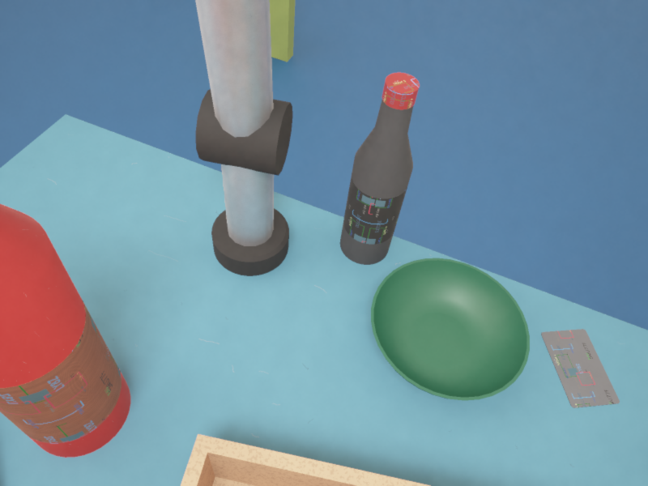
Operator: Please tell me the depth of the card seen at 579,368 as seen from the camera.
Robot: 21.8 inches from the camera.
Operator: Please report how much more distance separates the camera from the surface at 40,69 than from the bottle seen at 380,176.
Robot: That's about 68.3 inches.
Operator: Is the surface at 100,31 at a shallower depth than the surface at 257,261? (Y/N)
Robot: N
